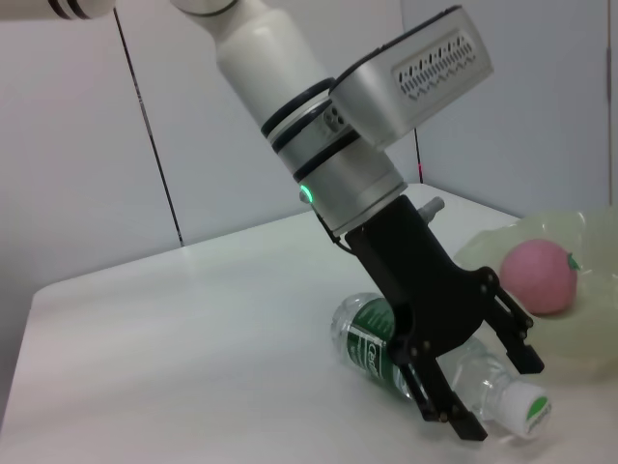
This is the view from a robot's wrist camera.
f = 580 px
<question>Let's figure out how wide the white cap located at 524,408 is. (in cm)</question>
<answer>Something like 3.0 cm.</answer>
